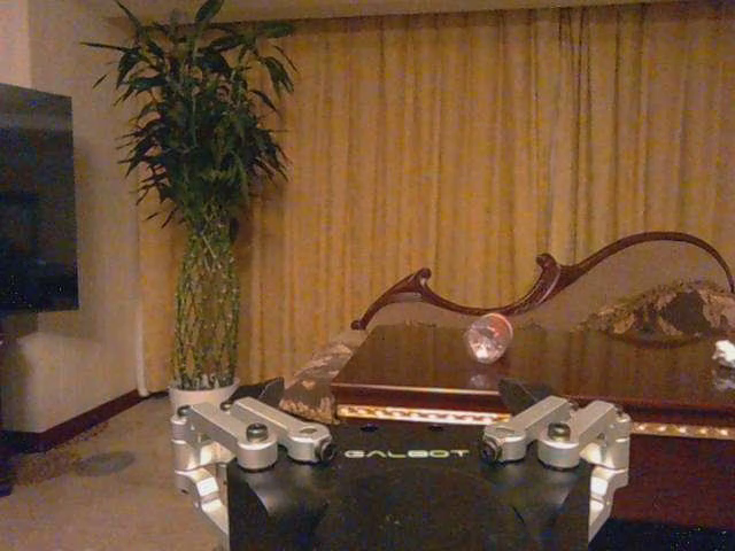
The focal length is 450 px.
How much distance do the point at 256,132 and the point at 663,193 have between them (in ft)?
7.247

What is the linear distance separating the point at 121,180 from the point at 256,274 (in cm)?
96.6

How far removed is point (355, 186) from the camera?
2682mm

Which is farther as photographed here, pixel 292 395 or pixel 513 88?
pixel 513 88

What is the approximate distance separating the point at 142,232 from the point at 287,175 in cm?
98.6

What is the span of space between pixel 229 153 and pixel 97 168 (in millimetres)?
970

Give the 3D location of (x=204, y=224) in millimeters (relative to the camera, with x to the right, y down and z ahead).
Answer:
(-761, -262, 2083)

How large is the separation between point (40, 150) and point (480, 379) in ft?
6.929

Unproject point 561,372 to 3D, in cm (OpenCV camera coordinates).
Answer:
(26.9, 12.8, 63.2)

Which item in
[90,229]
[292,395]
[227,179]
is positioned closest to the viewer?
[292,395]

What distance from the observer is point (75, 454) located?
7.015 feet

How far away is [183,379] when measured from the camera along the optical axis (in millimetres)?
2125

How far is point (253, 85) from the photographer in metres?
2.679

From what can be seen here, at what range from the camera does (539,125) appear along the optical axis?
2538mm

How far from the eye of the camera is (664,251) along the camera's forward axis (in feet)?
6.530

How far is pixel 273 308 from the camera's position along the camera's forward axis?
277.6 centimetres

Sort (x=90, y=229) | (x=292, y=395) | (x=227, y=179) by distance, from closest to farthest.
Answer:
(x=292, y=395)
(x=227, y=179)
(x=90, y=229)

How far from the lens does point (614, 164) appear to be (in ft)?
8.231

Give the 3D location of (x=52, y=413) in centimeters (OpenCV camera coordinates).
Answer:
(-157.4, 65.9, 221.9)

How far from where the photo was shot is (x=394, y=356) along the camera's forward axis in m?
0.716

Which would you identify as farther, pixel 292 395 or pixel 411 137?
pixel 411 137

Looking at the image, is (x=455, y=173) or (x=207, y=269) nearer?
(x=207, y=269)

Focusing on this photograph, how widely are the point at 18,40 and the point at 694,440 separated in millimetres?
2799
